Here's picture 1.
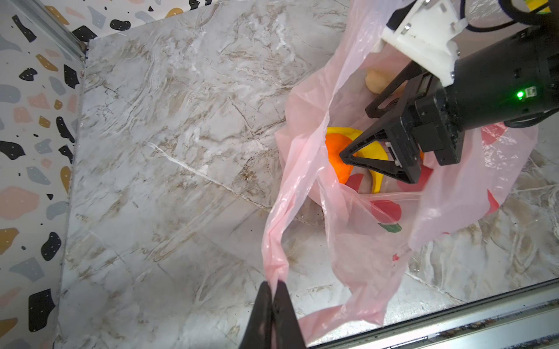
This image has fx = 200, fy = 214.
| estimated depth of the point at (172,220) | 33.0 centimetres. |
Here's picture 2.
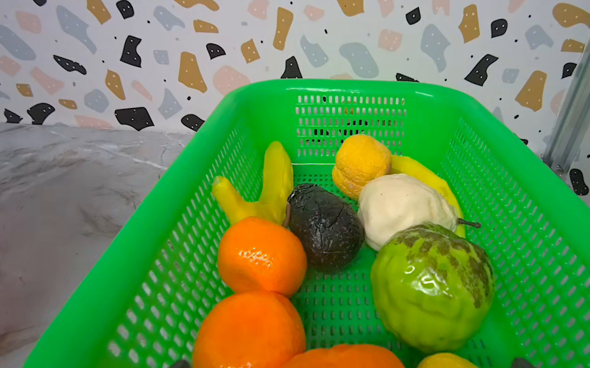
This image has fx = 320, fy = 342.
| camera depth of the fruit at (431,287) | 16.4 centimetres. |
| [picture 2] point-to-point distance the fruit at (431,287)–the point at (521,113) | 39.9 centimetres. |
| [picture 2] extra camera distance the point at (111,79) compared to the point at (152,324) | 37.2 centimetres. |
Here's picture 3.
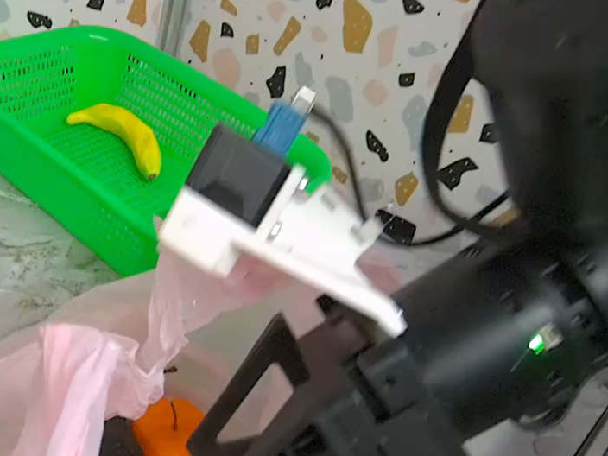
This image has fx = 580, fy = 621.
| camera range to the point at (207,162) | 21.0 centimetres. |
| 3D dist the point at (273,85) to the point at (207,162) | 71.0 centimetres. |
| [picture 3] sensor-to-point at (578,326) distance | 22.1 centimetres. |
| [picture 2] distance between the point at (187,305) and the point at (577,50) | 52.8 centimetres. |
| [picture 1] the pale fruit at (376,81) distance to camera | 33.8 centimetres. |
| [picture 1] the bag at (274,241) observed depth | 11.1 centimetres. |
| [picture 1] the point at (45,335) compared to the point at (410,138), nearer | The point at (410,138). |
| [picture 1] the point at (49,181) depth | 39.5 centimetres. |
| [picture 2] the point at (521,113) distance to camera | 42.3 centimetres. |
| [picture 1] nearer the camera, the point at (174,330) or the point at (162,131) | The point at (174,330). |
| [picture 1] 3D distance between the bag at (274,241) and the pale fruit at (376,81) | 34.7 centimetres. |
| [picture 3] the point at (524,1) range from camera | 19.7 centimetres. |
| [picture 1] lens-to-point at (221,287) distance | 29.0 centimetres. |
